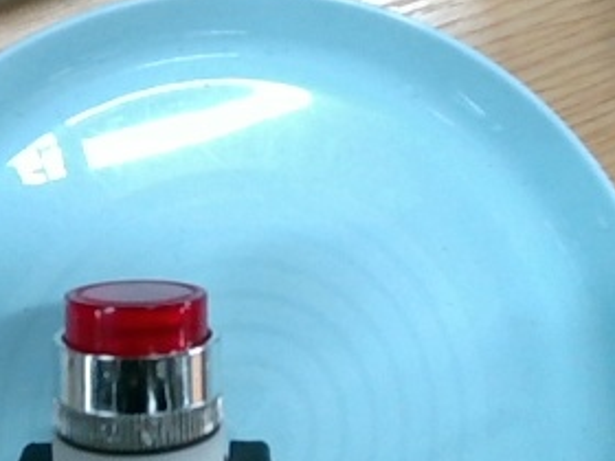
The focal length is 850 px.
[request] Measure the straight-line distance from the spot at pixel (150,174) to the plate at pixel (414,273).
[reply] About 6.4 cm
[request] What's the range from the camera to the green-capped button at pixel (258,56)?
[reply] Can't see any green-capped button
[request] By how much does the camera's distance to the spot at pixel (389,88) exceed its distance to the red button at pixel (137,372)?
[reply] About 6.7 cm
